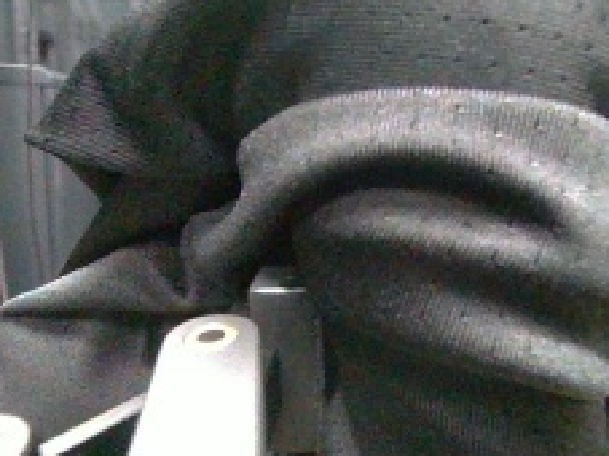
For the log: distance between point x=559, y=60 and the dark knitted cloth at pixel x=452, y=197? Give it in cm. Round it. The distance is about 2 centimeters.
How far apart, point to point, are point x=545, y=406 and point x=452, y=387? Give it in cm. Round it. It's about 1 centimeter.
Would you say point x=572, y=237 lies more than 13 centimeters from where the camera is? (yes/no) No
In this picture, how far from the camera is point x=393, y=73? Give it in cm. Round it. The depth is 7 centimeters.
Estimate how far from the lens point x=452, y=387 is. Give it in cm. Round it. Close to 7 centimeters.
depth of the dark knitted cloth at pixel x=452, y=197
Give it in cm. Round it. Its depth is about 7 centimeters.
